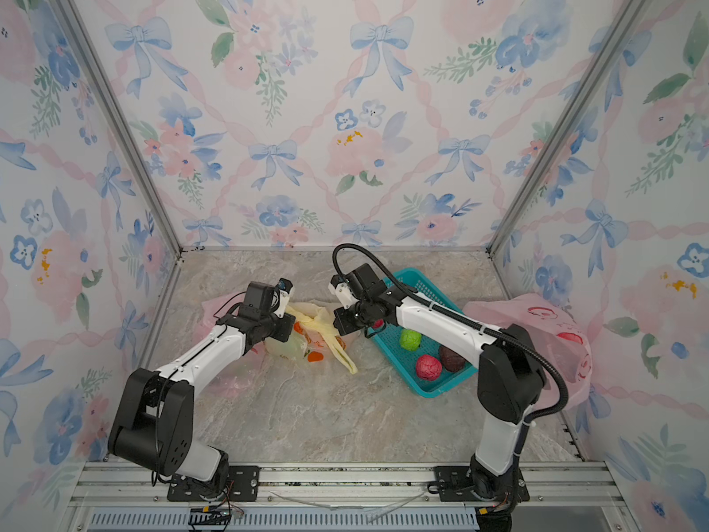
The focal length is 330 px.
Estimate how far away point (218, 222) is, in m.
1.183
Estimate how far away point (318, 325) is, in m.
0.890
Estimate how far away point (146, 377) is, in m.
0.460
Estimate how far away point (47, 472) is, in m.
0.674
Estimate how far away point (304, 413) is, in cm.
86.6
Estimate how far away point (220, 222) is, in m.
1.186
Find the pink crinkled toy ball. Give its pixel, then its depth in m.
(428, 367), 0.876 m
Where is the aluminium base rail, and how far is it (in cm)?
(391, 491), 75.5 cm
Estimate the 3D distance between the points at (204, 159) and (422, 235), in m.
0.798
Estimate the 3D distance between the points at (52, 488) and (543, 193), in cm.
146.5
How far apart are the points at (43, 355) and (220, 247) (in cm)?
69.2
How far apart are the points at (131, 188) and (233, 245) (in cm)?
39.6
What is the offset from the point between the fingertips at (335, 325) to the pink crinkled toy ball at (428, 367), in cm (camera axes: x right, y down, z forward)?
24.6, 10.8, -2.5
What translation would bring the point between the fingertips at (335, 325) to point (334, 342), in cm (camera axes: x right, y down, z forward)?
-0.3, 4.7, -0.9
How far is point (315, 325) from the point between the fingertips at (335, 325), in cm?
5.4
